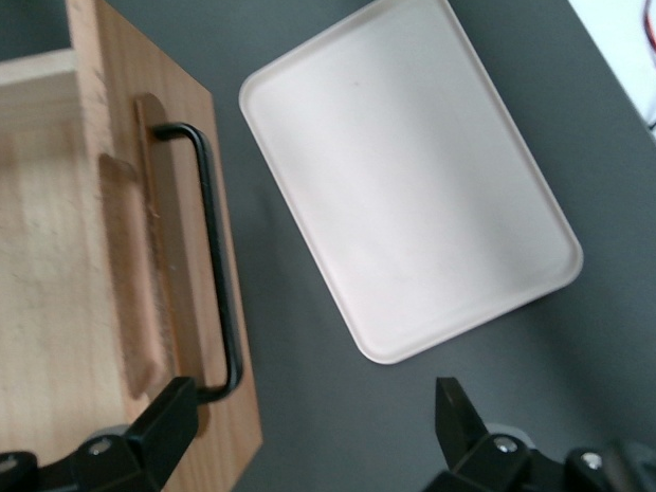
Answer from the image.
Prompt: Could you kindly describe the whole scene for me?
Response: The camera looks down at a grey surface with an empty white tray lying on it. To the left is a light wooden drawer with a black handle on its front. Black gripper parts with metal screws show along the bottom edge.

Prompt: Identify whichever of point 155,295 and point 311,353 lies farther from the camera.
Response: Point 311,353.

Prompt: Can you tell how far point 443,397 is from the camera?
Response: About 12 cm.

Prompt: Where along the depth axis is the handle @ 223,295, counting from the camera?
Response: About 23 cm.

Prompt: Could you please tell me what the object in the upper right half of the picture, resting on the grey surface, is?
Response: It is a plain white rectangular tray with rounded corners.

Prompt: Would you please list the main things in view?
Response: A wooden drawer with a black handle, a white tray, a grey surface and black gripper fingers.

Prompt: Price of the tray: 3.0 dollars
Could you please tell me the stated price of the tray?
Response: 3.0 dollars

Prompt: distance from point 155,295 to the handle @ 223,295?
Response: About 4 cm.

